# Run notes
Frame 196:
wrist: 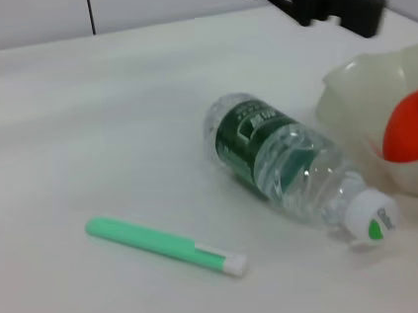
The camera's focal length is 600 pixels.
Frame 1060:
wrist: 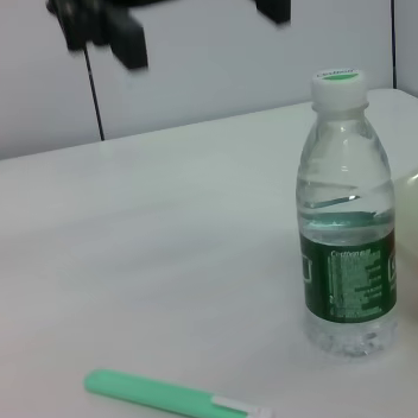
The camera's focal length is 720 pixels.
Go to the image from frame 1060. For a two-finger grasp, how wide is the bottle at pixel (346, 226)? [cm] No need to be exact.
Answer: 6
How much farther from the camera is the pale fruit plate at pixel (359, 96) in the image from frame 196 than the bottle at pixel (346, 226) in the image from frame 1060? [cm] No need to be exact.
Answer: 10
